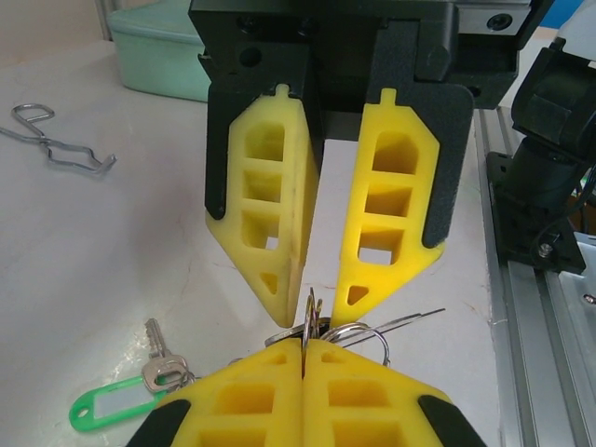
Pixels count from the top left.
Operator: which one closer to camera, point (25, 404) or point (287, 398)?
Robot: Point (287, 398).
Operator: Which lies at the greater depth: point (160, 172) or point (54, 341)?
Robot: Point (160, 172).
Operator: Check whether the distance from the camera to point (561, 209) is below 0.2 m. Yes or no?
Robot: No.
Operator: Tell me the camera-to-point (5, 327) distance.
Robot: Approximately 0.228 m.
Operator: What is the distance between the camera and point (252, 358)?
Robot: Approximately 0.081 m.
